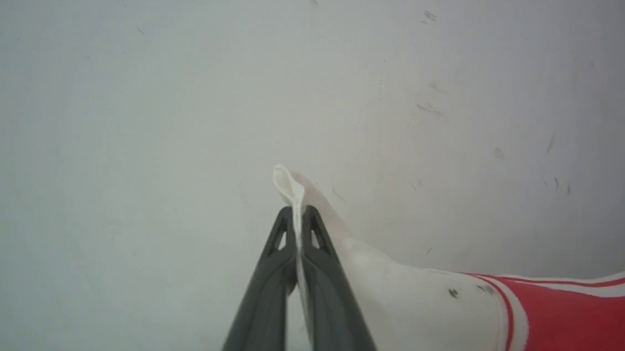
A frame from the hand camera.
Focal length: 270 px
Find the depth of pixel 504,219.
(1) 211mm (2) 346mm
(2) 346mm
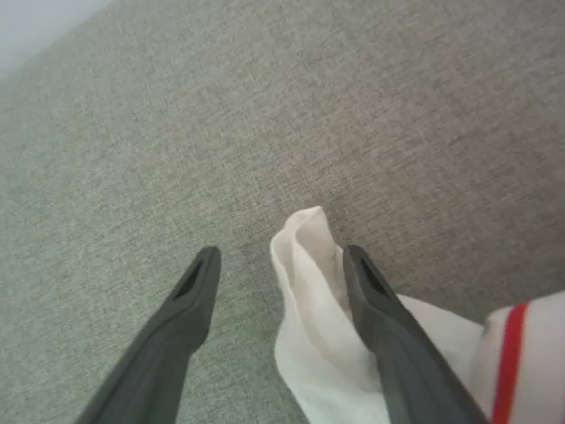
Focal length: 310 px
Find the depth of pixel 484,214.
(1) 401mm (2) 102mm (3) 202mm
(2) 102mm
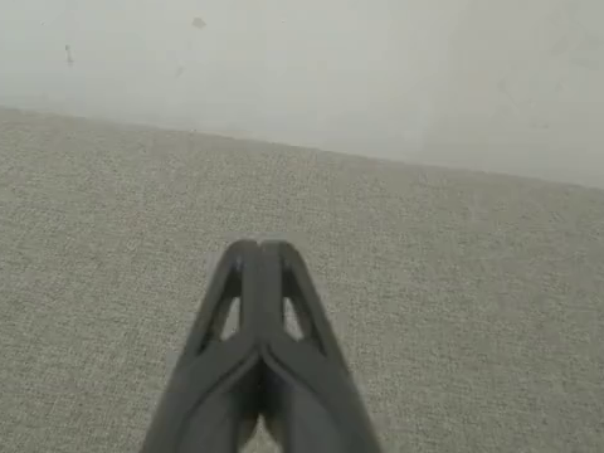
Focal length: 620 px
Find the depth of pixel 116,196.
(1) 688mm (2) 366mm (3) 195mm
(2) 366mm
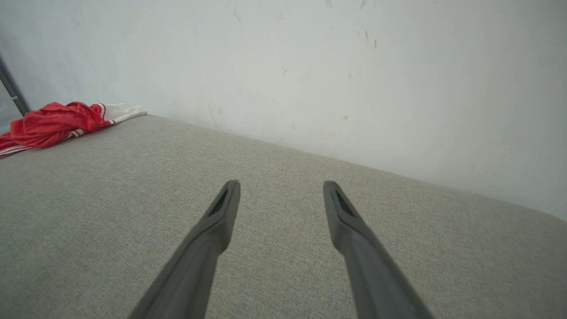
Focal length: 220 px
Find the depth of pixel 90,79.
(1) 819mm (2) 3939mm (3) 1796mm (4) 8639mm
(1) 819mm
